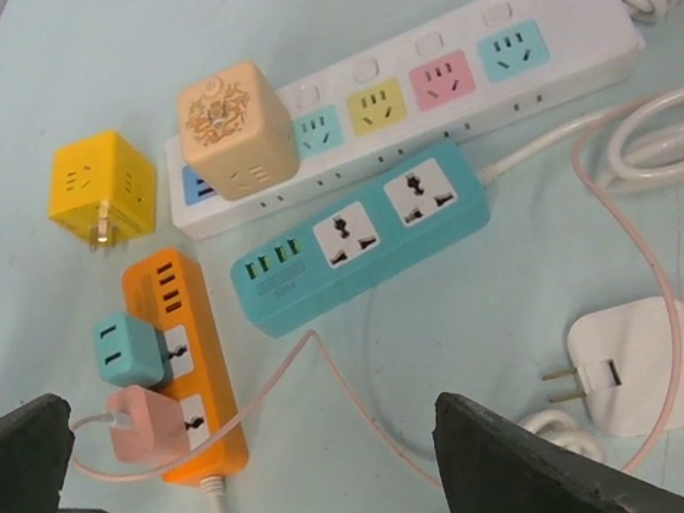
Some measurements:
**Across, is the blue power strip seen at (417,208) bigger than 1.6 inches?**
yes

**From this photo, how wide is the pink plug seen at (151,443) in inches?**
1.8 inches

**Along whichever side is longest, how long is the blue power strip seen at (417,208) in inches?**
6.2 inches

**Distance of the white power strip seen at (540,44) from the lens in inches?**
14.1 inches

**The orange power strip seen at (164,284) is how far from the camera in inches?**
16.8 inches

